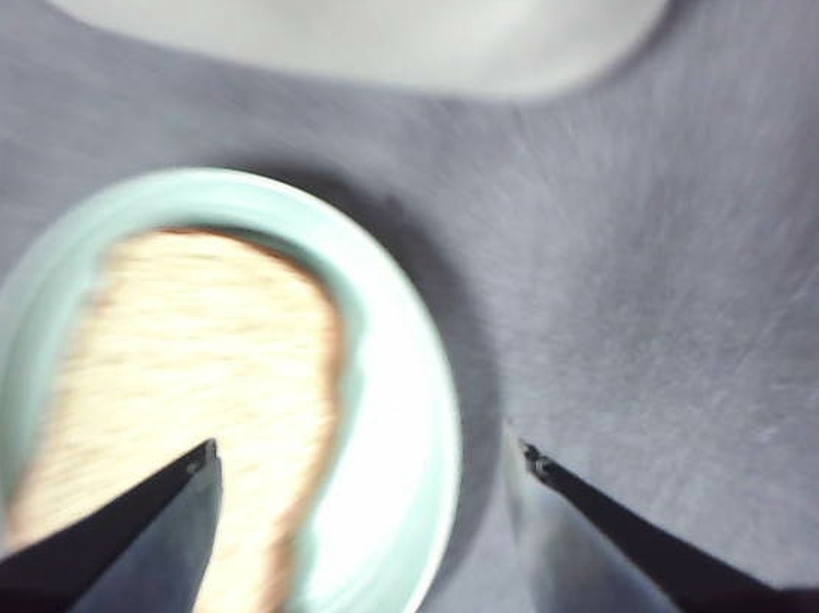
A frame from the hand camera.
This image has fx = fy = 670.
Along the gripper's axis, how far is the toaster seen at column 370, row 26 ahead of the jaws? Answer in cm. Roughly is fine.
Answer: about 10cm
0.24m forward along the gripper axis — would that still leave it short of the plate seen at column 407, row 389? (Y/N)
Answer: N
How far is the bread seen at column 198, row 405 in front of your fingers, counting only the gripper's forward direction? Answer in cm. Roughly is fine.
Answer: about 11cm
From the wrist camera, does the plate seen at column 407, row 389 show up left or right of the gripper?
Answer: right
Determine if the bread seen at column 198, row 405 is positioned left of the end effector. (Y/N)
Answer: Y
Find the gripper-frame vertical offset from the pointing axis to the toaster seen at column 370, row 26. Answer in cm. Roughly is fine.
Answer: 8cm up
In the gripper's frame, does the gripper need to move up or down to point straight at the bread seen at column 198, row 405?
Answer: down
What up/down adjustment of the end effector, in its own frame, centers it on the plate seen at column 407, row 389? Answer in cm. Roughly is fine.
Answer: 4cm down
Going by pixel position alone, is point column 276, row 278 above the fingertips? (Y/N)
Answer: Y
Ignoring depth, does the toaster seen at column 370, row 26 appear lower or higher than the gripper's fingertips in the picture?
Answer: higher
